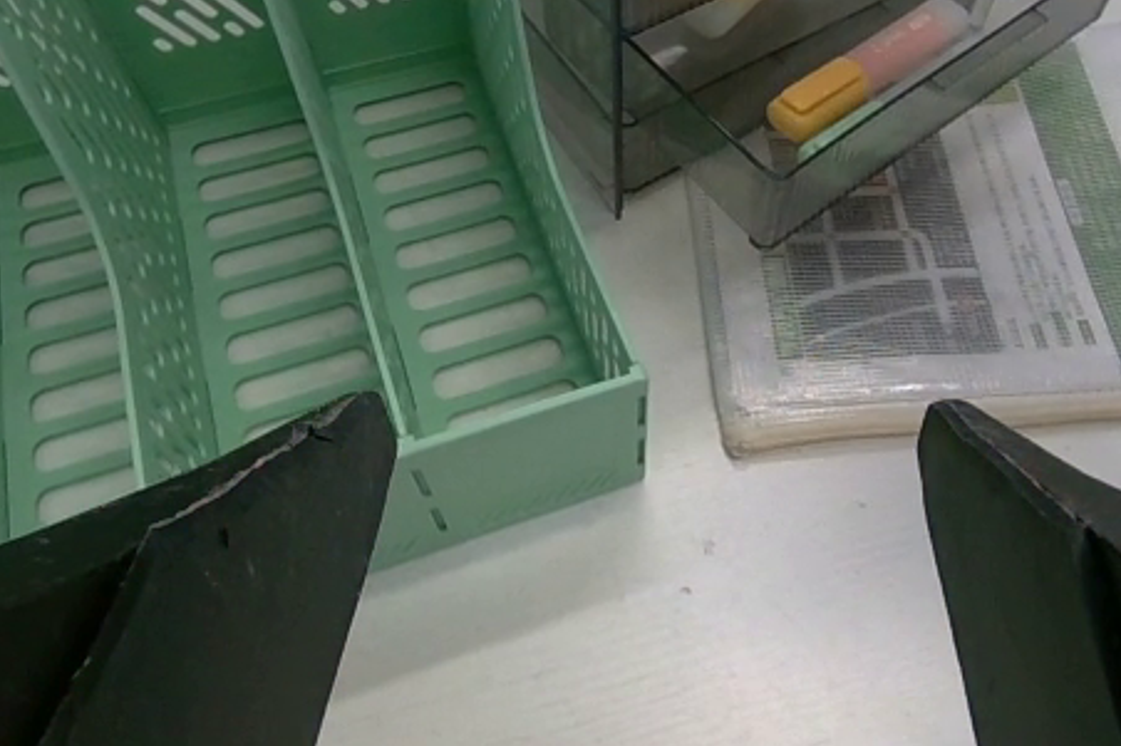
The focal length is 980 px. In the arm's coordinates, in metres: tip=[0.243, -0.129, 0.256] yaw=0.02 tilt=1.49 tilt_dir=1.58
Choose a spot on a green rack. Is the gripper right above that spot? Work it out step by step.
Green rack: at (234, 174)
Spot straight below the gripper: (621, 740)
Gap right in the picture ≈ -0.198 m
Gap up in the picture ≈ 0.251 m
Picture right, in the arm's axes = (cos(yaw), sin(yaw)) = (cos(0.02), sin(0.02)) = (1.000, 0.020)
Picture up, in the arm's axes = (-sin(yaw), cos(yaw)) = (-0.020, 1.000)
Move = gap right · picture right + gap up · picture up = -0.198 · (1.000, 0.020) + 0.251 · (-0.020, 1.000) = (-0.203, 0.247) m
Goal = tip + move = (0.243, -0.129) + (-0.203, 0.247) = (0.040, 0.118) m
Distance to move = √((-0.203)² + 0.247²) = 0.320 m
Lined up (within 0.02 m)? 0.320 ≥ 0.02, so no
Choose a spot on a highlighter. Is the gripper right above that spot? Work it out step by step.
Highlighter: at (899, 50)
Spot straight below the gripper: (621, 740)
Gap right in the picture ≈ 0.114 m
Gap up in the picture ≈ 0.277 m
Picture right, in the arm's axes = (cos(yaw), sin(yaw)) = (cos(0.02), sin(0.02)) = (1.000, 0.020)
Picture up, in the arm's axes = (-sin(yaw), cos(yaw)) = (-0.020, 1.000)
Move = gap right · picture right + gap up · picture up = 0.114 · (1.000, 0.020) + 0.277 · (-0.020, 1.000) = (0.108, 0.279) m
Goal = tip + move = (0.243, -0.129) + (0.108, 0.279) = (0.351, 0.150) m
Distance to move = √(0.108² + 0.279²) = 0.299 m
Lined up (within 0.02 m)? 0.299 ≥ 0.02, so no
